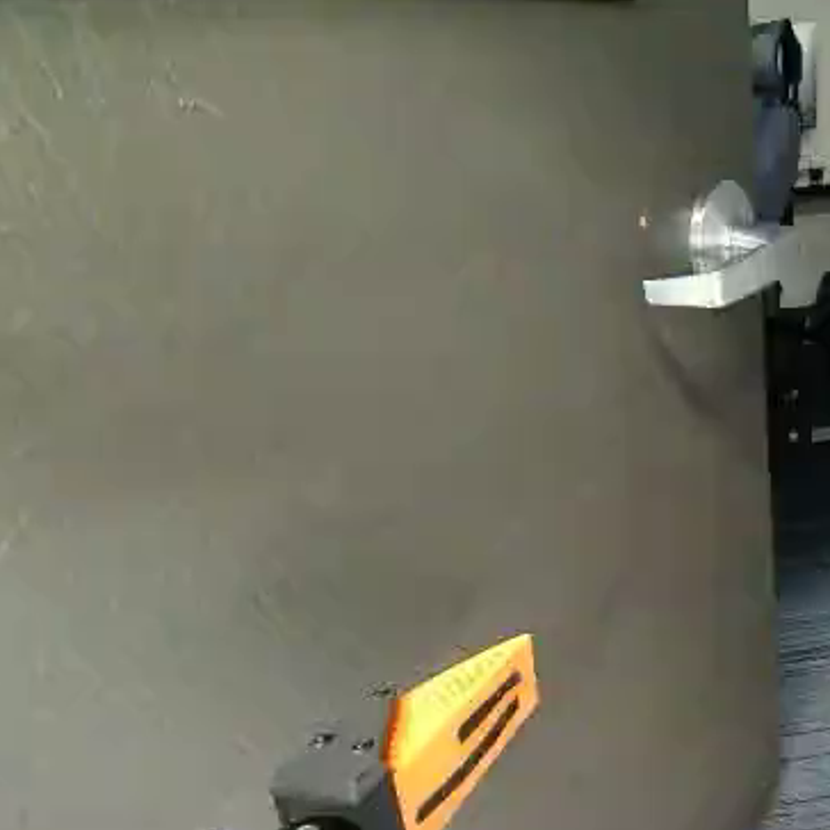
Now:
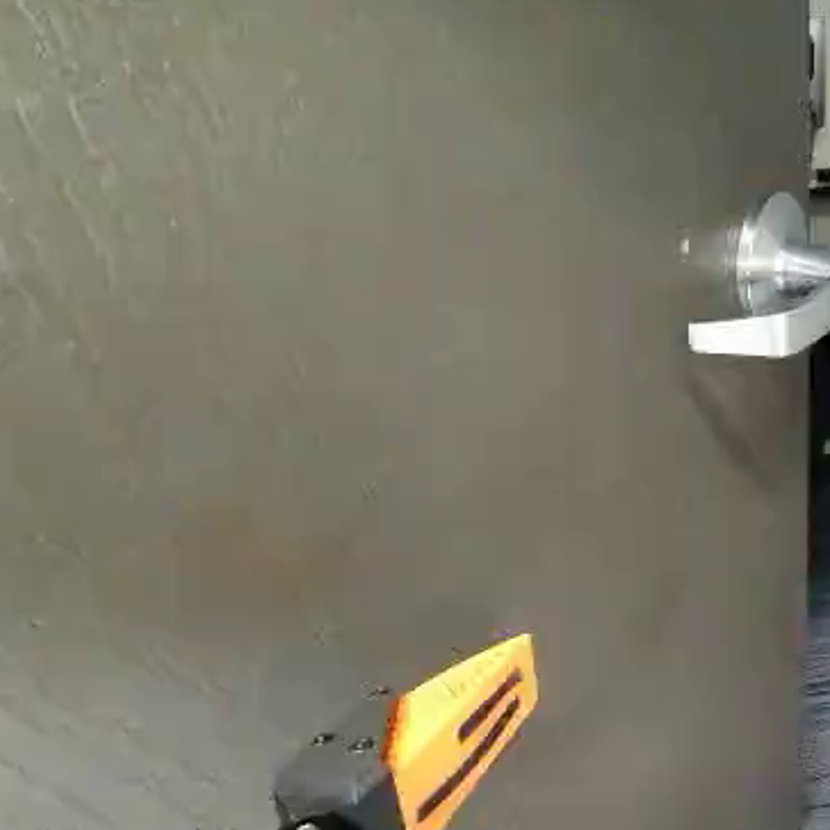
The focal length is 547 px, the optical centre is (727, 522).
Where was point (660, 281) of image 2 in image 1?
[619, 255]
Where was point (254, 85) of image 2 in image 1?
[336, 101]
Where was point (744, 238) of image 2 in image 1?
[695, 217]
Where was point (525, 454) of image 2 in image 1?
[512, 371]
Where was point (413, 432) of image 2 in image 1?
[431, 340]
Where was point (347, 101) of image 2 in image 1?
[392, 111]
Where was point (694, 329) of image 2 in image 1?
[648, 286]
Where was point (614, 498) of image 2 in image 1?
[584, 420]
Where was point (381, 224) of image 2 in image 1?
[412, 193]
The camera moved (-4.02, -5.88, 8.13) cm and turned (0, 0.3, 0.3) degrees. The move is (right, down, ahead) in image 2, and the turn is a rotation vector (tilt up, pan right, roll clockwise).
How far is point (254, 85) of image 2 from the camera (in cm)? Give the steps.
Same point in image 1: (336, 101)
Lens distortion: too large to triangulate
Estimated depth ~ 13.0 cm
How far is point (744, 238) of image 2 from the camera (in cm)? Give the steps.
Same point in image 1: (695, 217)
Lens distortion: small
Corrected for the turn = (695, 217) rotated by (0, -0.3, -0.3) degrees = (691, 217)
Shift in x = 691 - 744 = -53 px
Pixels from centre = 691 - 727 = -36 px
Depth = (focal length * move right - pixels from centre * move ahead) / shift = (547 * (-4.02) - (-36) * 8.13) / (-53) = (-2198.94 - (-292.68)) / (-53) = -1906.26 / (-53) = 36.0 cm
